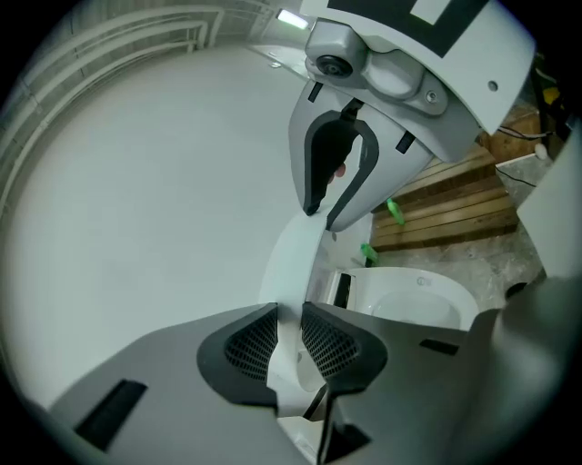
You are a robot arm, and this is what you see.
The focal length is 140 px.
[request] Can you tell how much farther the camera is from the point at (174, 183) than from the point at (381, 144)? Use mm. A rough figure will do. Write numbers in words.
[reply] four hundred twenty-one millimetres
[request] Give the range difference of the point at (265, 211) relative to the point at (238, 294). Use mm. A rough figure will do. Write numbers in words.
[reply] one hundred forty-two millimetres
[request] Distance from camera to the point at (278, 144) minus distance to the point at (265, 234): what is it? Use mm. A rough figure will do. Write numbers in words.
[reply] one hundred fifty-three millimetres
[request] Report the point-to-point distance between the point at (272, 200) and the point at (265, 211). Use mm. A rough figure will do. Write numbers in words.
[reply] seventy-five millimetres
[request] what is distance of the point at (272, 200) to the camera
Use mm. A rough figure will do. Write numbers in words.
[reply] six hundred ninety-two millimetres
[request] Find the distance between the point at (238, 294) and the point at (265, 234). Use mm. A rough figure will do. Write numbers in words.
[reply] two hundred eighty-seven millimetres
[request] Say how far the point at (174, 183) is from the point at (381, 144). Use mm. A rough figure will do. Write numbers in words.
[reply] seven hundred twenty-eight millimetres
